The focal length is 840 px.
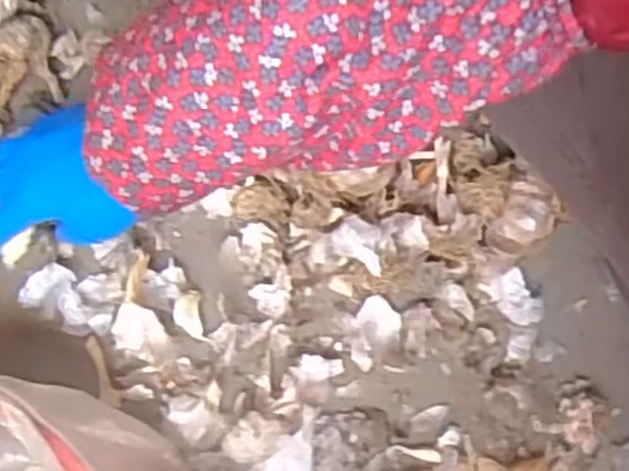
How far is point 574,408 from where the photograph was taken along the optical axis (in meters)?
0.498

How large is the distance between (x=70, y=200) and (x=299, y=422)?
0.182m

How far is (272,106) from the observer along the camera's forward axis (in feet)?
1.194

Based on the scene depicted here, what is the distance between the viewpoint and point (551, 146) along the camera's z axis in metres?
0.459

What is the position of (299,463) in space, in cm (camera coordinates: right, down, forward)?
(-0.9, 13.0, 48.1)

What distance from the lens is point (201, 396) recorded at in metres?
0.491

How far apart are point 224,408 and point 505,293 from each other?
184 millimetres

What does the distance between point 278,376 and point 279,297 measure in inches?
1.90

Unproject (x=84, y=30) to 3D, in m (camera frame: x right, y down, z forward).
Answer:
(-0.159, -0.142, 0.577)

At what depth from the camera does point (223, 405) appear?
50.3cm

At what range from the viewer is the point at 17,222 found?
48.1 centimetres

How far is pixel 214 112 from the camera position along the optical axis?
37.4 cm

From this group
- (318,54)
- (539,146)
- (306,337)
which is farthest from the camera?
(306,337)

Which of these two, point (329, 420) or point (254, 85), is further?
point (329, 420)

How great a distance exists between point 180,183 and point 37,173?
108 mm

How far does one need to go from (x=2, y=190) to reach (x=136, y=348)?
0.400 ft

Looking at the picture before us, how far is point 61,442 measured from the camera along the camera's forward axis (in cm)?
42.4

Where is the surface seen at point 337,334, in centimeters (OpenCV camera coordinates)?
(1.4, 6.1, 51.8)

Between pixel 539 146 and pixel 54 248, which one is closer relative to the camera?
pixel 539 146

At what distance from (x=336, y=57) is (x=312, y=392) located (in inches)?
9.00

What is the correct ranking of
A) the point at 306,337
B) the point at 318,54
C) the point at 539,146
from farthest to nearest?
the point at 306,337, the point at 539,146, the point at 318,54

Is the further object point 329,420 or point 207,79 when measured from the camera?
point 329,420

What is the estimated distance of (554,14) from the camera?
1.041ft
